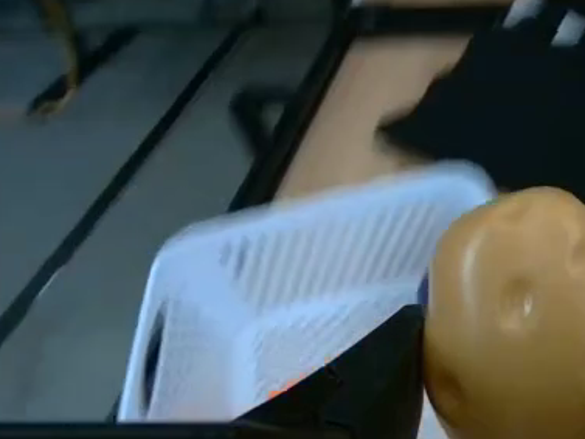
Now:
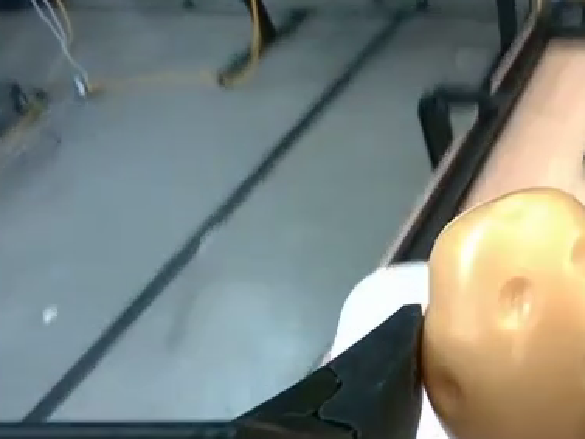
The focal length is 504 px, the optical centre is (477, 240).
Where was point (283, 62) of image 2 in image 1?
[108, 88]
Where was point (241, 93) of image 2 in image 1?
[62, 125]
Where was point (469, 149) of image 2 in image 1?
[281, 141]
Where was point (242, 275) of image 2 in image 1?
[97, 317]
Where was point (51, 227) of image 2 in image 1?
out of view
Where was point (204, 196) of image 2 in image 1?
[34, 242]
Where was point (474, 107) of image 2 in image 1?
[283, 105]
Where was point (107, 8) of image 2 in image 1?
out of view
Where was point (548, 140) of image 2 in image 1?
[351, 126]
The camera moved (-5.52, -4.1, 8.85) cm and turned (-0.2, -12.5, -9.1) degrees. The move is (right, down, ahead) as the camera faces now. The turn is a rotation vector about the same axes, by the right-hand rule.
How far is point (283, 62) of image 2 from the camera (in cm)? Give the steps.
Match in image 1: (108, 88)
Lens distortion: small
With the camera's turn undone = (108, 88) rotated by (0.2, 12.5, 9.1) degrees = (279, 62)
Parallax in x = 279 - 283 = -4 px, too small to triangulate
Estimated depth ≈ 247.4 cm
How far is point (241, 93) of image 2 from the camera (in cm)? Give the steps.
Match in image 1: (62, 125)
Lens distortion: too large to triangulate
Estimated depth ≈ 232.3 cm
